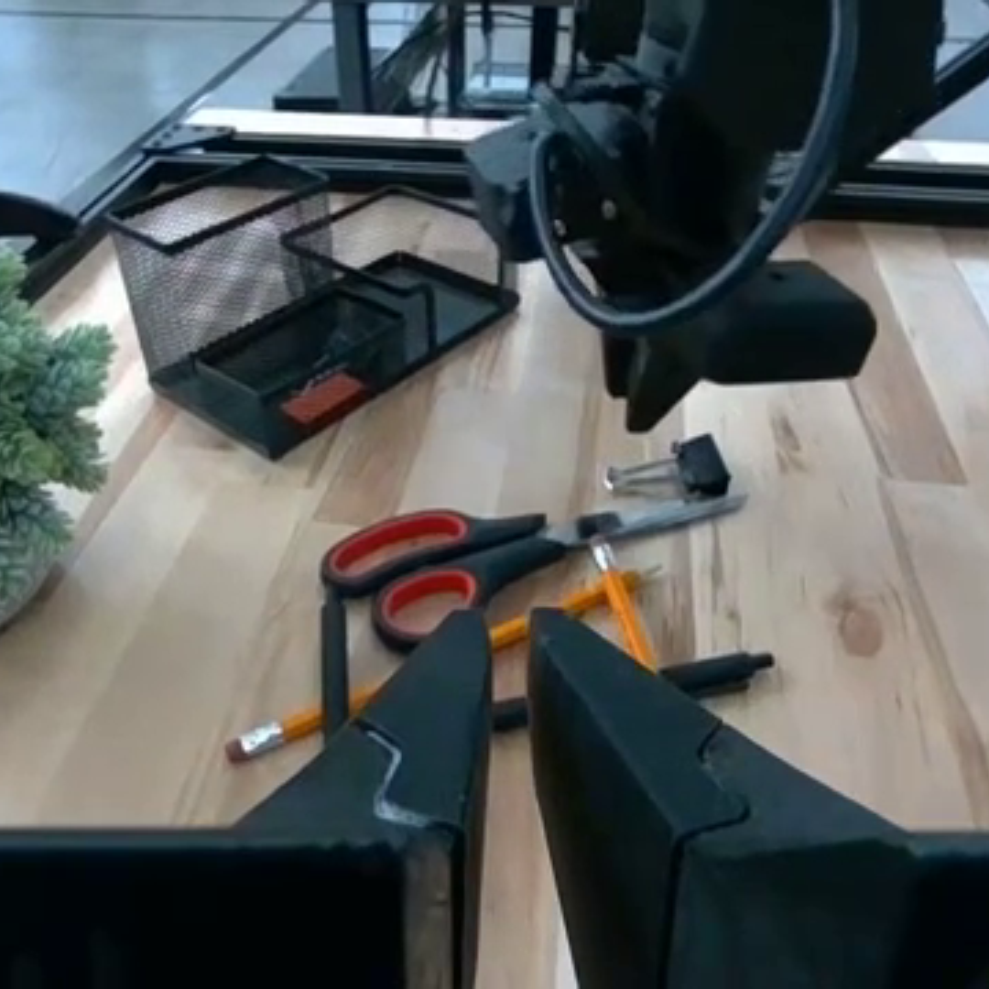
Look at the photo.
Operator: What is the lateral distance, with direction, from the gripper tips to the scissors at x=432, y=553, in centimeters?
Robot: Left by 1.6 cm.
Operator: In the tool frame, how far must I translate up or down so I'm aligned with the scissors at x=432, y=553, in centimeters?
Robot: Down by 9.5 cm.
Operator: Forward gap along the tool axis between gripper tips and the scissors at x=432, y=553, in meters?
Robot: 0.253 m.
